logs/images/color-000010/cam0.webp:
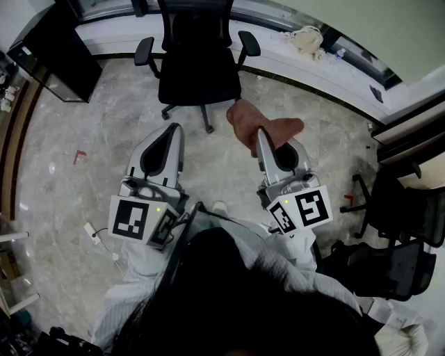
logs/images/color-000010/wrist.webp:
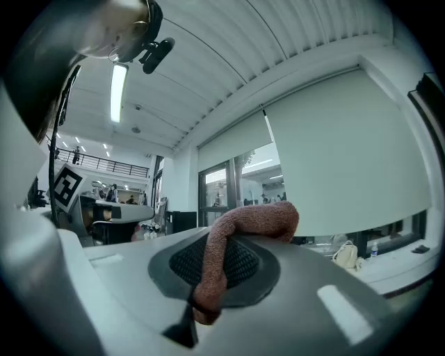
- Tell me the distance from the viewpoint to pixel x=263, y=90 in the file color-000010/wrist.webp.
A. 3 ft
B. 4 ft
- B
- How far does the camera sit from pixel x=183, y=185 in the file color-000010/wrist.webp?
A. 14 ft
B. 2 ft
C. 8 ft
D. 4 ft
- C
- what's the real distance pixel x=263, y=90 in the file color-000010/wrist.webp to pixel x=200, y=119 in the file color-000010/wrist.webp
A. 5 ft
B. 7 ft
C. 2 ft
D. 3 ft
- A
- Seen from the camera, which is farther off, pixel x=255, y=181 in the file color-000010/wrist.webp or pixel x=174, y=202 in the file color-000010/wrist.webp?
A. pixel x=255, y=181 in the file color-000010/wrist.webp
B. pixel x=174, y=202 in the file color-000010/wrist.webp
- B
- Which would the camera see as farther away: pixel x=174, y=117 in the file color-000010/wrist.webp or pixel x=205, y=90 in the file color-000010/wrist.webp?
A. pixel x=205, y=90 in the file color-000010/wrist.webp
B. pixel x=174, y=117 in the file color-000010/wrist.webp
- B
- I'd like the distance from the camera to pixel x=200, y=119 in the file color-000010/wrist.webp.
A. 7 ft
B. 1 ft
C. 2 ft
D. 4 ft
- A
